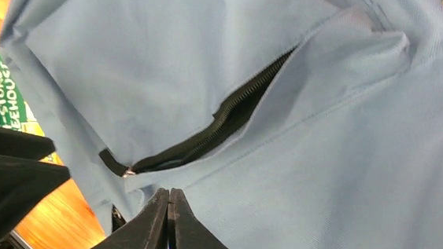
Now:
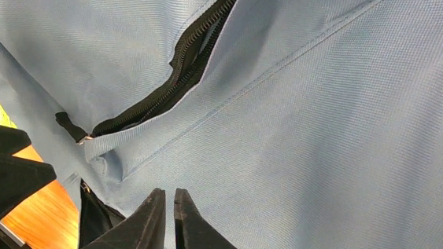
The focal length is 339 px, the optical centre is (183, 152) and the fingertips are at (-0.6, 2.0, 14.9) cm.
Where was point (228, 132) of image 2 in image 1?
[256, 174]
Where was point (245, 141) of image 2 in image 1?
[271, 184]
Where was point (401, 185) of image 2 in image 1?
[409, 235]
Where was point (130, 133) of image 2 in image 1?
[168, 172]
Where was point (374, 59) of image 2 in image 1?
[387, 125]
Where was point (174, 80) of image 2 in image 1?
[215, 129]
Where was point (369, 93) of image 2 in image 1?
[383, 154]
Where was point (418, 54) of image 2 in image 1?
[424, 127]
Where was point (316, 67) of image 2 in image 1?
[338, 127]
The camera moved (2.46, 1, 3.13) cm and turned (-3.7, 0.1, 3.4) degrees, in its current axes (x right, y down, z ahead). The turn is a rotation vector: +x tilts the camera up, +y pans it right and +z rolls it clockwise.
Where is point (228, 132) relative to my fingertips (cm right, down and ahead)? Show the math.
In image 1: (256, 174)
Lens distortion: small
Without the rotation = (256, 174) rotated by (3.7, -0.1, -3.4) degrees = (256, 148)
Shift in x = 256 - 228 = 28 px
Pixels from centre = 256 - 183 = 73 px
Depth = (focal length * move right - pixels from centre * move ahead) / shift = (339 * 2.46 - 73 * 3.13) / 28 = (833.94 - 228.49) / 28 = 605.45 / 28 = 21.6 cm
Right of the camera = (x - centre x) * depth / focal length = (228 - 183) * 21.6 / 339 = 2.9 cm
Down from the camera = (y - centre y) * depth / focal length = (132 - 152) * 21.6 / 339 = -1.3 cm
From the fingertips = (right, down, depth) - fingertips = (2.9, -1.3, 21.6) - (-0.6, 2.0, 14.9) = (3.5, -3.3, 6.7) cm
If I closed now, would that point be between the fingertips? no
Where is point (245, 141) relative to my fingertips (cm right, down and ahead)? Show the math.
In image 1: (271, 184)
Lens distortion: small
Without the rotation = (271, 184) rotated by (3.7, -0.1, -3.4) degrees = (271, 157)
Shift in x = 271 - 245 = 26 px
Pixels from centre = 271 - 183 = 88 px
Depth = (focal length * move right - pixels from centre * move ahead) / shift = (339 * 2.46 - 88 * 3.13) / 26 = (833.94 - 275.44) / 26 = 558.5 / 26 = 21.5 cm
Right of the camera = (x - centre x) * depth / focal length = (245 - 183) * 21.5 / 339 = 3.9 cm
Down from the camera = (y - centre y) * depth / focal length = (141 - 152) * 21.5 / 339 = -0.7 cm
From the fingertips = (right, down, depth) - fingertips = (3.9, -0.7, 21.5) - (-0.6, 2.0, 14.9) = (4.5, -2.7, 6.6) cm
If I closed now, would that point be between the fingertips? no
